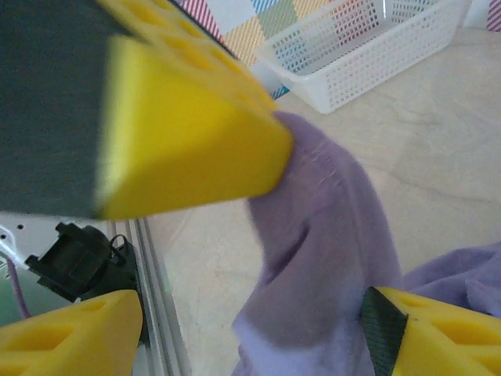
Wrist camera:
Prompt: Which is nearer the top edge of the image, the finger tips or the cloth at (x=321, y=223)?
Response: the cloth at (x=321, y=223)

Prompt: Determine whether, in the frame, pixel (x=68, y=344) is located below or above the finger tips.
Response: below

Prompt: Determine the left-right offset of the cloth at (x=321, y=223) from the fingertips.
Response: right by 0.018 metres

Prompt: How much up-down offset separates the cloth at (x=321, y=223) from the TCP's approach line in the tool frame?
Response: up by 0.030 metres

